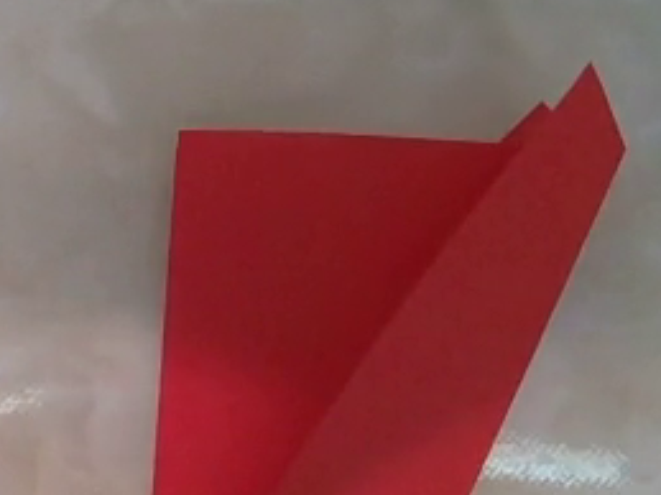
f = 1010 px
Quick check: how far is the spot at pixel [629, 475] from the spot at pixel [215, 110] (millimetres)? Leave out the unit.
101
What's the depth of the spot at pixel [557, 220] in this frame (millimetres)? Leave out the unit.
193
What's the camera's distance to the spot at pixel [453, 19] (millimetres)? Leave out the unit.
195
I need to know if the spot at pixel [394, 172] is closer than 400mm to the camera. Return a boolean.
true
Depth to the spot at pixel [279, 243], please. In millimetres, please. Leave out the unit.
184
